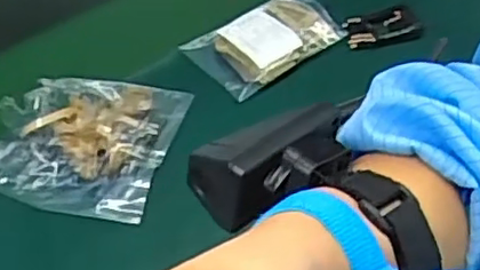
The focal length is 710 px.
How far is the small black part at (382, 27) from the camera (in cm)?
68.0
